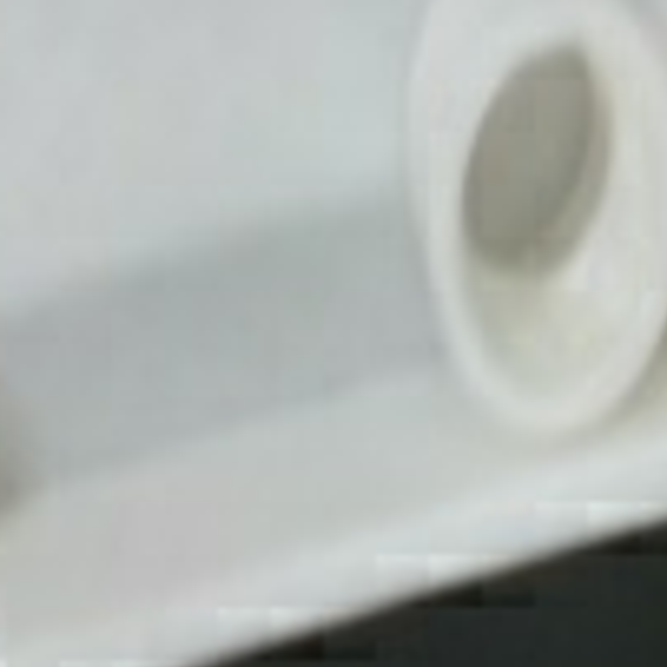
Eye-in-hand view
1. Pick the nearer of pixel 472,95 and pixel 181,161. Answer in JSON.
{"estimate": "pixel 472,95"}
2. Pick the nearer of pixel 591,36 and pixel 551,108. Answer in JSON.
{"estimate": "pixel 591,36"}
3. Distance of pixel 267,604 from the lens in millimeters? Answer in JSON.
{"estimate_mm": 140}
4. I want to know how far pixel 373,558 is from the camera. Measure in millimeters. Answer in JSON.
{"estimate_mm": 140}
